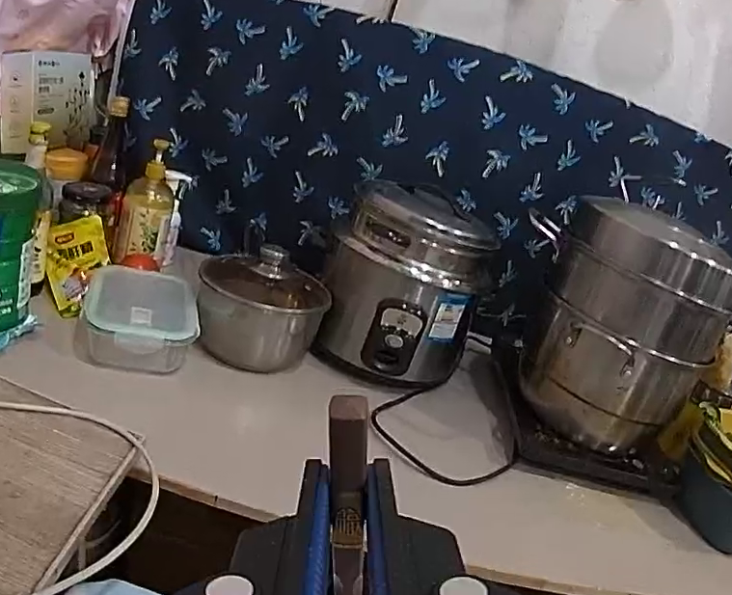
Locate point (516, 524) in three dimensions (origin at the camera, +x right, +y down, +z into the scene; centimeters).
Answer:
(17.9, 26.5, 64.6)

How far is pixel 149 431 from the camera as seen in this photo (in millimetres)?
599

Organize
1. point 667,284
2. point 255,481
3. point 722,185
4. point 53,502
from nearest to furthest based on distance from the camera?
1. point 53,502
2. point 255,481
3. point 667,284
4. point 722,185

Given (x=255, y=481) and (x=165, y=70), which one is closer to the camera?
(x=255, y=481)

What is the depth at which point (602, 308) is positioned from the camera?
2.391 feet

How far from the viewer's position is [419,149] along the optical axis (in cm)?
101.5

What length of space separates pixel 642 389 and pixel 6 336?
0.81 m

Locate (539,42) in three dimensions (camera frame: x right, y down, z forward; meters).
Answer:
(0.338, -0.494, 1.041)

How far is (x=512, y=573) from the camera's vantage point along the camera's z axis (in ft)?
1.84

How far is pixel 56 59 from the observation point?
0.82 m

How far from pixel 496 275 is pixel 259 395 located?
0.55 m

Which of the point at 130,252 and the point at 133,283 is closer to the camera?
the point at 133,283

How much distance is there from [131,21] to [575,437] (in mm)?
1039

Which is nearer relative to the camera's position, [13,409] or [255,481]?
[13,409]

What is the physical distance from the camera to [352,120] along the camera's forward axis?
1.01 meters

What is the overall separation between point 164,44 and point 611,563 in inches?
43.20

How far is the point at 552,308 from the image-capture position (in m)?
0.80

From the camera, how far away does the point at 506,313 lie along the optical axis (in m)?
1.13

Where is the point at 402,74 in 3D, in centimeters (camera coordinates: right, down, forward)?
(6.5, -38.3, 97.0)

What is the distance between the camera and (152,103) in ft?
3.38

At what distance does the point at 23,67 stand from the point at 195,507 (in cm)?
69.9

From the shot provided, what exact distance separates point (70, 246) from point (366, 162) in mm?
521

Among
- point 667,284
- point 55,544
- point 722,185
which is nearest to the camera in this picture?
point 55,544
